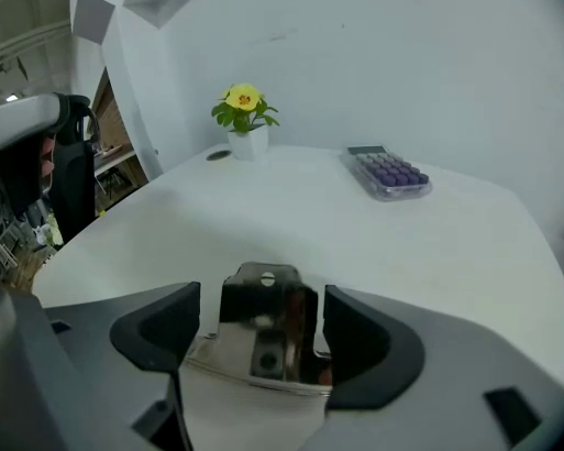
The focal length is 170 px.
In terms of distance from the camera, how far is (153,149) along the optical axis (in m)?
0.575

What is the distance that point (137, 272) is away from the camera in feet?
0.491

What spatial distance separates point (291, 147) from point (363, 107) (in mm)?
211

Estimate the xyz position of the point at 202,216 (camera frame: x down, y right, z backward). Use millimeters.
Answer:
(-11, -109, -213)

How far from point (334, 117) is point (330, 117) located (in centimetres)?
1.2

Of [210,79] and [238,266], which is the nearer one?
[238,266]

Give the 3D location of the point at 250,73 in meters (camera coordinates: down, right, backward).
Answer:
(-0.461, -0.088, -0.375)

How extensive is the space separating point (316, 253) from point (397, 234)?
0.095 meters

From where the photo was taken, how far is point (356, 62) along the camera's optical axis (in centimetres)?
26.1

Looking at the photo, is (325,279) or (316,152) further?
(316,152)

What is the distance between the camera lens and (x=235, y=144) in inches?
12.30

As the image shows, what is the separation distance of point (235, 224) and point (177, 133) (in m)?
0.761

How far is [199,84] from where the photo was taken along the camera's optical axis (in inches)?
18.13

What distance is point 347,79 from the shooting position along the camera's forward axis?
30.0 cm

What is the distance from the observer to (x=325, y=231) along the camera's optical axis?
179 millimetres

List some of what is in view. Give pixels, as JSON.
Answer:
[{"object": "metal clip", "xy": [261, 333]}]

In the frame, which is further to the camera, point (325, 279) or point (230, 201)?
point (230, 201)

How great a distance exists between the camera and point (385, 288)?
0.421 feet
